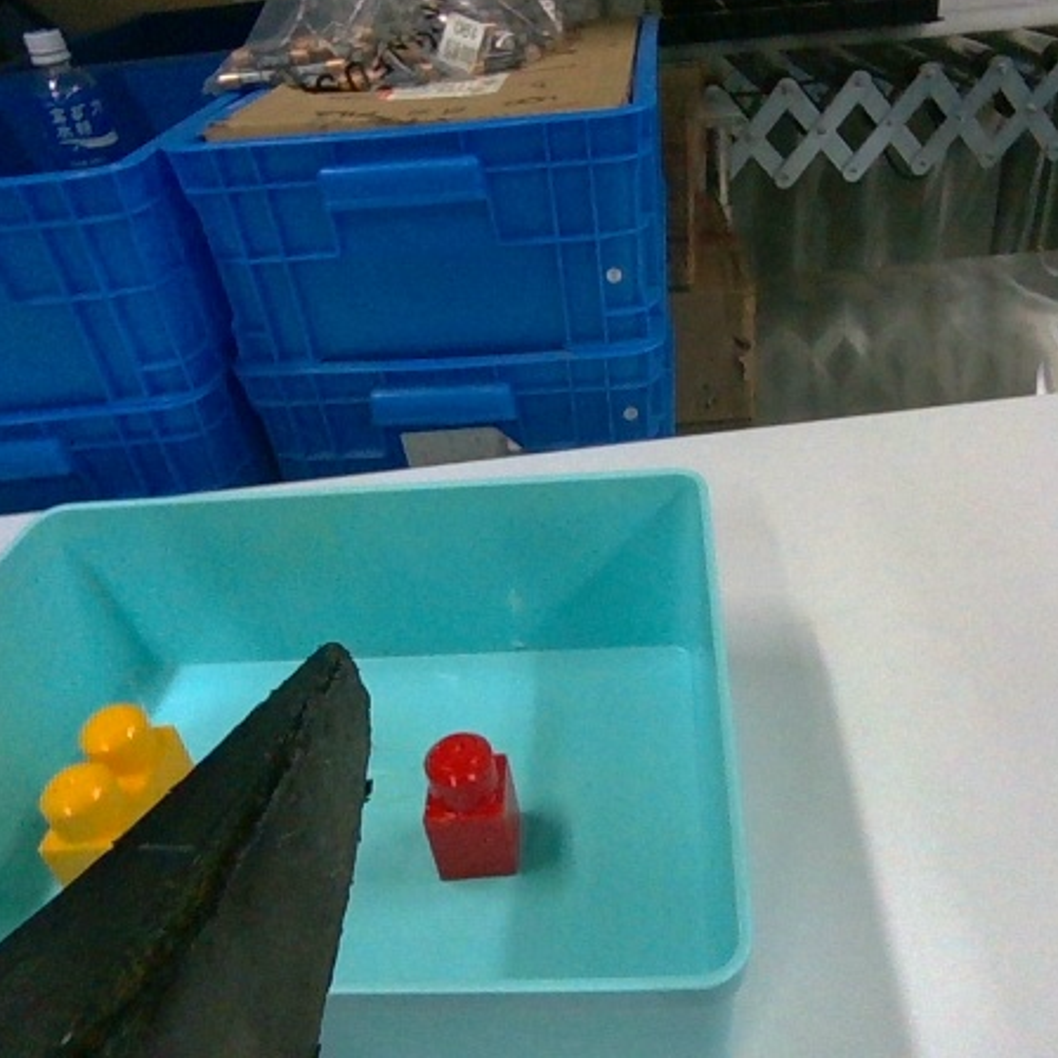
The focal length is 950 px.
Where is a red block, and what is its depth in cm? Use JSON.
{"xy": [473, 823], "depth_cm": 35.8}
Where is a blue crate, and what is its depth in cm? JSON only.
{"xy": [504, 232], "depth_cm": 62.9}
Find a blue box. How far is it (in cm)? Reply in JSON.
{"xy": [537, 615], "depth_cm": 47.2}
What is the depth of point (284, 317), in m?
0.675
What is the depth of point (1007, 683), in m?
0.470
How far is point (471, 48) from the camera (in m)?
0.757
